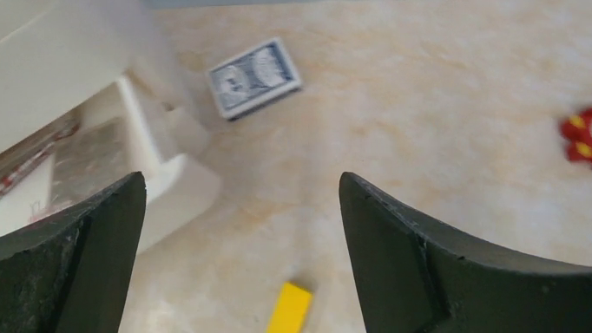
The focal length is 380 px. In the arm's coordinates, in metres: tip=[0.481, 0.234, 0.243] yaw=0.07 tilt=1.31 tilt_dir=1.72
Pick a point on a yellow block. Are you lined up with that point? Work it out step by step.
Yellow block: pixel (294, 298)
Spot straight below the gripper: (313, 246)
Offset right in the picture: about -0.015 m
Offset up in the picture: about -0.043 m
Picture right, in the arm's axes = (cos(yaw), sin(yaw)) = (cos(0.07), sin(0.07)) = (0.998, 0.070)
Picture up, in the arm's axes = (-sin(yaw), cos(yaw)) = (-0.070, 0.998)
Move = offset right * picture right + offset up * picture up = -0.015 * (0.998, 0.070) + (-0.043) * (-0.070, 0.998) = (-0.012, -0.044) m
Goal = tip + move = (0.481, 0.234) + (-0.012, -0.044) = (0.469, 0.190) m
Distance to move = sqrt((-0.012)^2 + (-0.044)^2) = 0.046 m
Lined up (within 0.02 m)? 0.046 >= 0.02, so no
